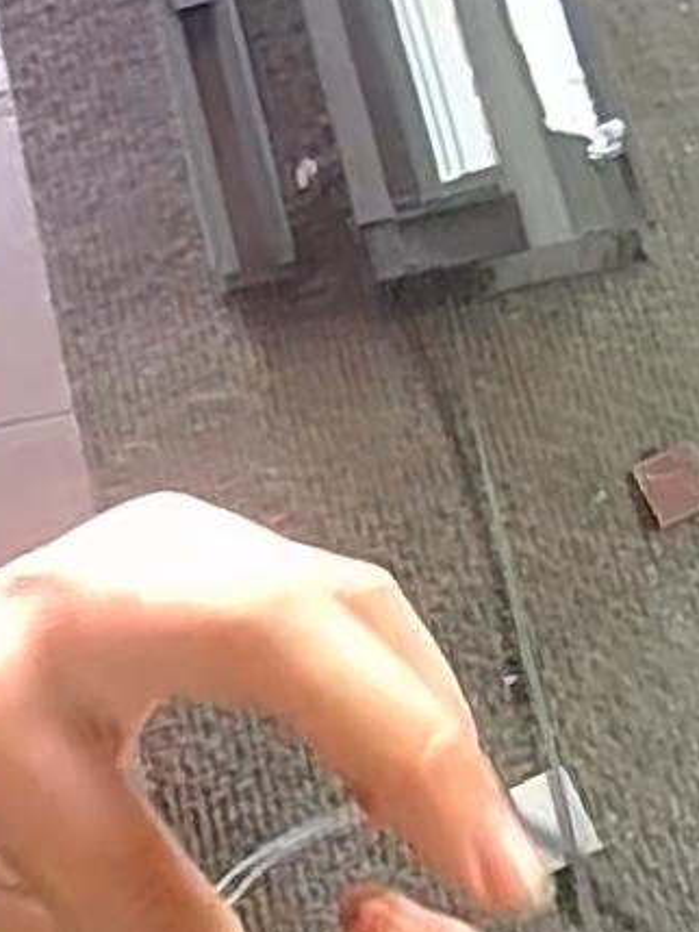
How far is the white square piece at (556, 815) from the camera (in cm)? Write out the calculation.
Endpoints: (535, 774), (578, 863)
Real span ≈ 2.7 cm
Span in the image = √((578 − 535)² + (863 − 774)²) = 99 px
Focal length ≈ 1340 px
Depth = focal length × real span / span in the image = 1340 × 2.7 / 99 = 36.5 cm
